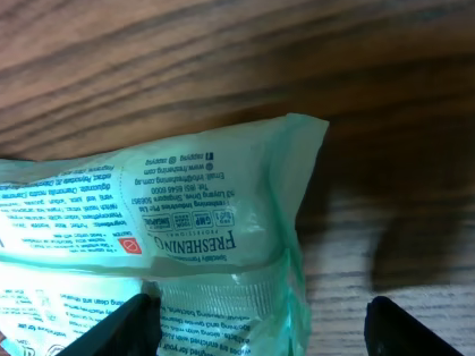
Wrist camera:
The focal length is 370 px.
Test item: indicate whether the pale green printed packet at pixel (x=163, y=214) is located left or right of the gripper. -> That's left.
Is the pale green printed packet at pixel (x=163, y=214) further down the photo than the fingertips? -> No.
